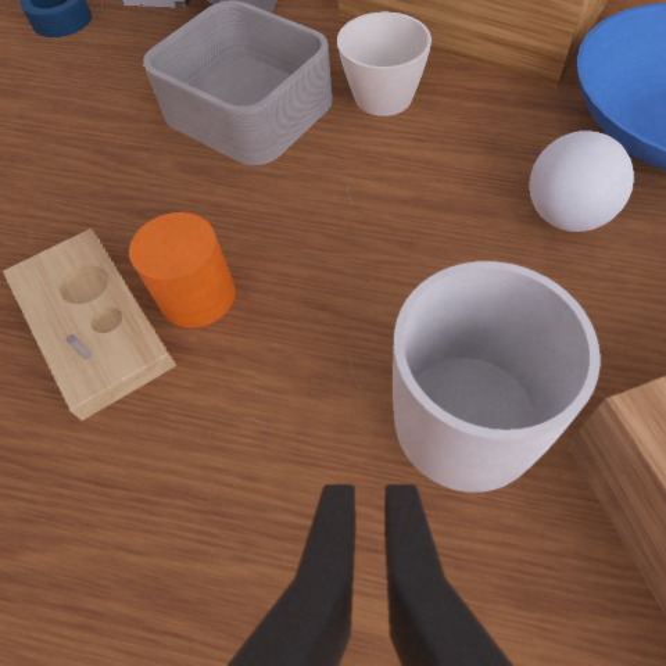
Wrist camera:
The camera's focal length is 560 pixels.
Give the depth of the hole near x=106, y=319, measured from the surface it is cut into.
0.5 cm.
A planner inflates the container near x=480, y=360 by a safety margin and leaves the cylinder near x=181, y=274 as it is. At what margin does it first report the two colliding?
10.8 cm.
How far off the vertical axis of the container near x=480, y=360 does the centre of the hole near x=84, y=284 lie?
22.4 cm.
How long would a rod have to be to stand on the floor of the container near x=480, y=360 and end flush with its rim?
7.7 cm.
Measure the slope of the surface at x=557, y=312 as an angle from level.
90 degrees.
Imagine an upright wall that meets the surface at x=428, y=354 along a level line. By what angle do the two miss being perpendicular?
87 degrees.
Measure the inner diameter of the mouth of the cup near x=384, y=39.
5.9 cm.
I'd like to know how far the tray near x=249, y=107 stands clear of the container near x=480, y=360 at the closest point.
18.1 cm.
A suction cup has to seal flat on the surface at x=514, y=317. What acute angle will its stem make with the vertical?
89 degrees.
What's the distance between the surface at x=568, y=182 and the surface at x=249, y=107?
19.4 cm.
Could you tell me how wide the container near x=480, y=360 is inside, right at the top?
7.1 cm.
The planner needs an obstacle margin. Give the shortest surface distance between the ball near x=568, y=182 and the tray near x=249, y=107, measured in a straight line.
15.7 cm.
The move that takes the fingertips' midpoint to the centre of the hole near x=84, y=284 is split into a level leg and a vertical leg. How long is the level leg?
22.6 cm.
